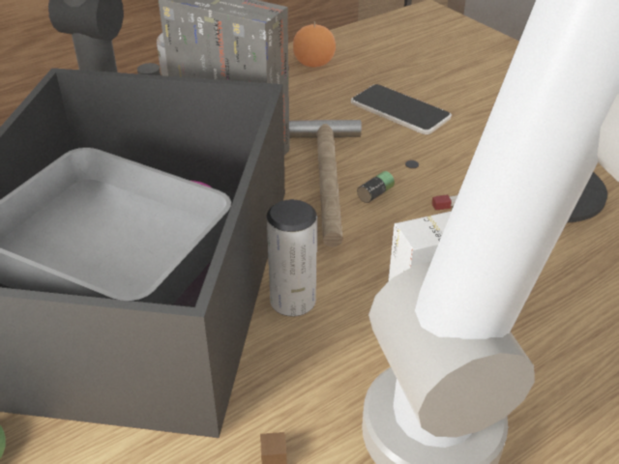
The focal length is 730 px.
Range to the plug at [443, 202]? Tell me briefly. The plug at [443, 202] sits 0.978 metres from the camera.
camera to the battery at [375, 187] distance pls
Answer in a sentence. The z-distance from the camera to the battery at [375, 187] is 0.987 metres.
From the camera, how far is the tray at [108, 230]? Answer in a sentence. Along the camera's viewing axis, the tray at [108, 230] is 0.792 metres out.
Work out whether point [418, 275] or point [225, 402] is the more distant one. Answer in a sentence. Depth comparison of point [418, 275] and point [225, 402]: the farther is point [225, 402].
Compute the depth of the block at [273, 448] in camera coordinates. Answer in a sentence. As far as I can tell, the block at [273, 448] is 0.674 metres from the camera.
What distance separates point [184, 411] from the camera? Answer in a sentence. In this image, the depth of point [184, 411] is roughly 0.688 metres.
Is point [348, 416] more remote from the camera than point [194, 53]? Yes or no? No.
